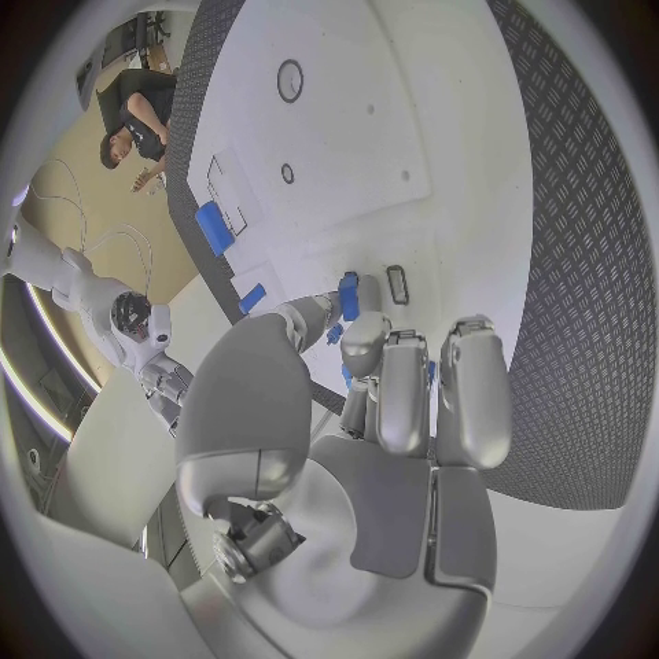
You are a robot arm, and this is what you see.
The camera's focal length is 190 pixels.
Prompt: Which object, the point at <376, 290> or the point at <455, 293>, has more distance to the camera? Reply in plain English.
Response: Between the point at <376, 290> and the point at <455, 293>, the one lying at greater depth is the point at <376, 290>.

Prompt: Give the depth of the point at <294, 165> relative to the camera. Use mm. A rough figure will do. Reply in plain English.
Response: The distance between the lens and the point at <294, 165> is 107 mm.

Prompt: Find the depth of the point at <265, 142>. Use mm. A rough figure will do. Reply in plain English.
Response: The point at <265, 142> is at a depth of 108 mm.

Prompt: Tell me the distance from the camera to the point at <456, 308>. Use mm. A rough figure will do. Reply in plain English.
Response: The camera depth at the point at <456, 308> is 104 mm.

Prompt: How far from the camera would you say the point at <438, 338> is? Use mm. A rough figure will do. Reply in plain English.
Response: The photo places the point at <438, 338> at a depth of 123 mm.

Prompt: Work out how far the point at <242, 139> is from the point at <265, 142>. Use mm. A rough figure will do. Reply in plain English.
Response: The distance from the point at <242, 139> to the point at <265, 142> is 37 mm.

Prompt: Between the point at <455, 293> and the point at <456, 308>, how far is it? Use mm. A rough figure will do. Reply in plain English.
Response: Measured in 3D, the distance from the point at <456, 308> to the point at <455, 293> is 9 mm.

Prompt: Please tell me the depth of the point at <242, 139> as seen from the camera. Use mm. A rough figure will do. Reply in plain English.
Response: The point at <242, 139> is at a depth of 119 mm.

